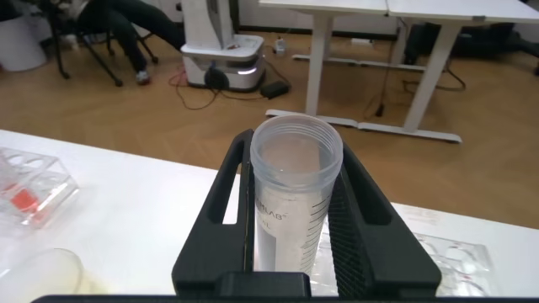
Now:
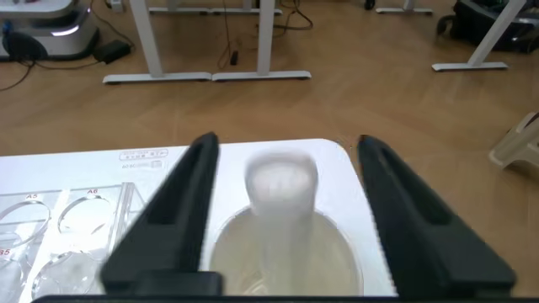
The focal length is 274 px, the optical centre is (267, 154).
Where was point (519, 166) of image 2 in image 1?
out of view
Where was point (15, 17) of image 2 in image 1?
[219, 58]
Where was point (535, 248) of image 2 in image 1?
out of view
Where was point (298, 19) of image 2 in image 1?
[449, 79]
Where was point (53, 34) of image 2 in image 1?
[238, 72]
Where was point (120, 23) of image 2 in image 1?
[281, 66]
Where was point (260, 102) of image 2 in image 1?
[403, 158]
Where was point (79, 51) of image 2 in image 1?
[250, 87]
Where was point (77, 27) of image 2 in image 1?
[255, 68]
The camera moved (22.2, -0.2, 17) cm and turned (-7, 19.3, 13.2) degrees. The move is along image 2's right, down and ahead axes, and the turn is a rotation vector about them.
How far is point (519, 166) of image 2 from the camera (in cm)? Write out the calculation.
Same point in image 1: out of view, so can't triangulate
Depth ≈ 130.3 cm
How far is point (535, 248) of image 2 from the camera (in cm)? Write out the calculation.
Same point in image 1: out of view, so can't triangulate
Depth ≈ 102.6 cm
